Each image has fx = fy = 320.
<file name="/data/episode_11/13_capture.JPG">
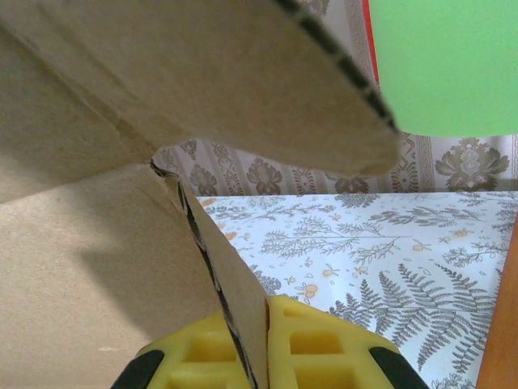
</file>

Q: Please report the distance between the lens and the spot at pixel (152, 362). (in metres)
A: roughly 0.060m
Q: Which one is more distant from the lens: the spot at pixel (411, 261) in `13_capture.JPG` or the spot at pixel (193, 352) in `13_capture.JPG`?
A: the spot at pixel (411, 261) in `13_capture.JPG`
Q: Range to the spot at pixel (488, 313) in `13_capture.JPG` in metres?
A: roughly 0.222m
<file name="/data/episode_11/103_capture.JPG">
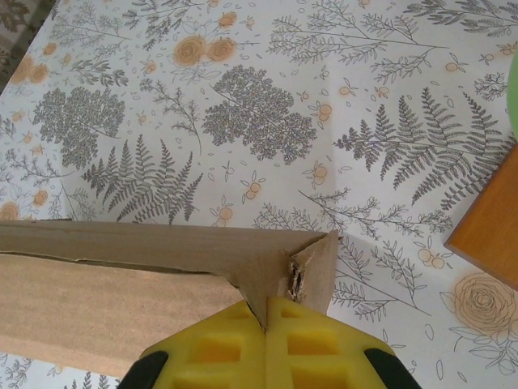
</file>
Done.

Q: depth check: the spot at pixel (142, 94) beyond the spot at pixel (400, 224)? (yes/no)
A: yes
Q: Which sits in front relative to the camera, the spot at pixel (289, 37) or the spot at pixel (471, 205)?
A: the spot at pixel (471, 205)
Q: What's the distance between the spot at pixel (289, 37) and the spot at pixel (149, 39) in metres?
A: roughly 0.179m
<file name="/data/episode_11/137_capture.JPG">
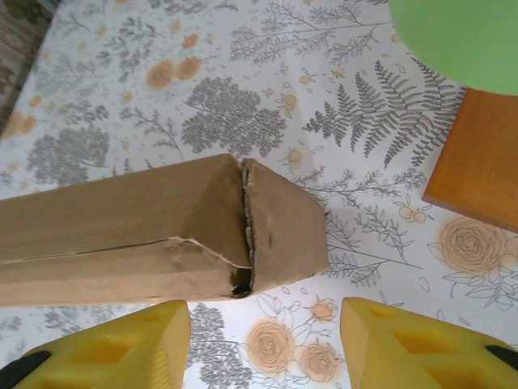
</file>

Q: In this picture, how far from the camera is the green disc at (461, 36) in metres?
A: roughly 0.077m
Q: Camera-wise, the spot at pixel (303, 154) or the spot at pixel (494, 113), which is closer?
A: the spot at pixel (494, 113)
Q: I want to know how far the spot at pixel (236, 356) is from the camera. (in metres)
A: roughly 0.266m
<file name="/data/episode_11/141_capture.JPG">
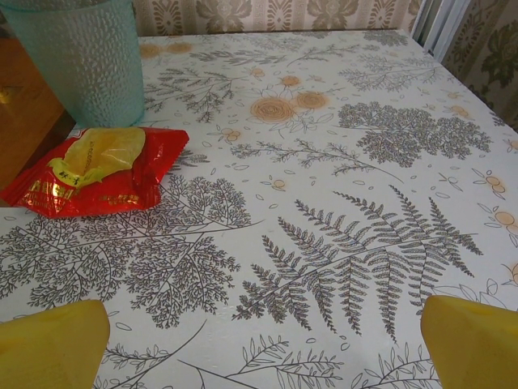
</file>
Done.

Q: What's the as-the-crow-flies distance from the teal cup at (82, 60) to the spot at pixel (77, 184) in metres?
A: roughly 0.079m
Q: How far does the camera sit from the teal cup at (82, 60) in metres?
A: roughly 0.199m
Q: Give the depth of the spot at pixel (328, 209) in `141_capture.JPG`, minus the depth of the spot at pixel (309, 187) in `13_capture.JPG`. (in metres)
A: -0.266m
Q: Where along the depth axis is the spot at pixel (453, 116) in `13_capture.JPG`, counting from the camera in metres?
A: roughly 0.096m
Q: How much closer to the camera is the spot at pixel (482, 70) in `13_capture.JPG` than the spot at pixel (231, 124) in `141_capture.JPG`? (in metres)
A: 0.187m
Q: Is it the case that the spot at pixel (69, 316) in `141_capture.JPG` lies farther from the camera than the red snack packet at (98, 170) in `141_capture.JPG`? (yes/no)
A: no
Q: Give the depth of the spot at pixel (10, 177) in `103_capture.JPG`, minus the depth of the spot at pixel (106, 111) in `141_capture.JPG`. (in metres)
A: 0.169m
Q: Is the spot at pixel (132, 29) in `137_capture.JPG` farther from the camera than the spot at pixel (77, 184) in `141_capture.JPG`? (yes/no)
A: yes
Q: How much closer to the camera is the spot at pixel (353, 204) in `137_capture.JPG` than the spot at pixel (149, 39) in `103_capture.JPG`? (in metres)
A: 0.122m
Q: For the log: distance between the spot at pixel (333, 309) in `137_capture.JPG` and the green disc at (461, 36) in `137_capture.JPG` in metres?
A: roughly 0.214m
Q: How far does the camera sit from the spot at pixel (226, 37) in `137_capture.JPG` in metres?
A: roughly 0.360m
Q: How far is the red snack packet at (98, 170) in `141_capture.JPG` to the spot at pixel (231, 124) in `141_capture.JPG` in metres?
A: roughly 0.117m
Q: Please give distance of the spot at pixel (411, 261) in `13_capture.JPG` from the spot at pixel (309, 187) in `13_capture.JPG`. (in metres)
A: roughly 0.215m
